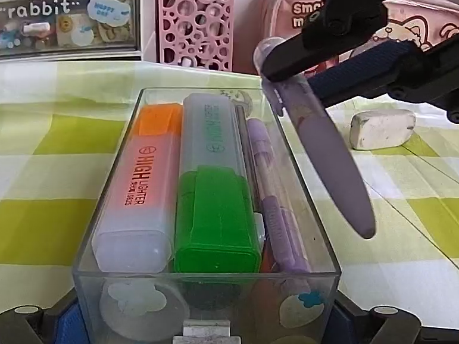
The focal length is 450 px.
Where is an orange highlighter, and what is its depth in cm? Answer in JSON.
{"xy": [139, 184], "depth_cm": 14.0}
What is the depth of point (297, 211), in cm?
13.3
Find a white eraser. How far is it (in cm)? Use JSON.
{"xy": [383, 129], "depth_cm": 27.8}
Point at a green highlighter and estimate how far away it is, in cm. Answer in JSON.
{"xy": [214, 196], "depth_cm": 13.1}
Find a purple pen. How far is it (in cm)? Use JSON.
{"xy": [273, 190], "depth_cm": 14.4}
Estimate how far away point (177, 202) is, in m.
0.133
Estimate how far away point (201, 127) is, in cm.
17.2
